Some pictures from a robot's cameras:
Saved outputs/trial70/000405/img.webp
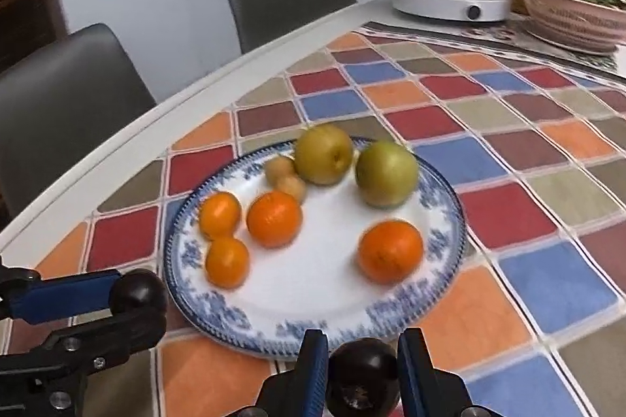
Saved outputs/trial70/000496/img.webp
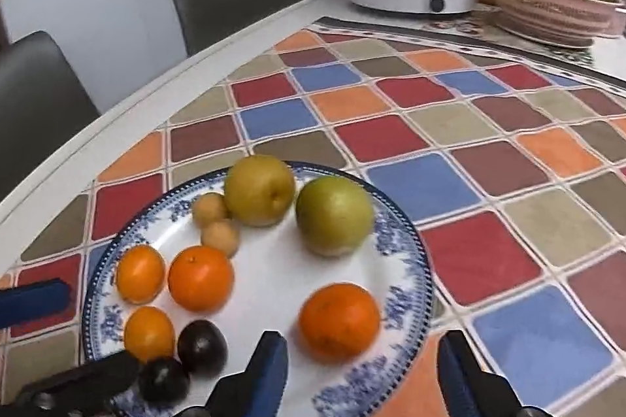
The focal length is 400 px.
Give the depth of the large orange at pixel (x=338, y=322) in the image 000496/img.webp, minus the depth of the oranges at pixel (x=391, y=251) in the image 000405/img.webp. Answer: -5.2 centimeters
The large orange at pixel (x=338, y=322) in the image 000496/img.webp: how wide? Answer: about 4.4 centimeters
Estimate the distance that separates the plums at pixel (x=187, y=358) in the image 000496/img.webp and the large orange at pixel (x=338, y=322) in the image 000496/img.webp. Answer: about 8.0 centimeters
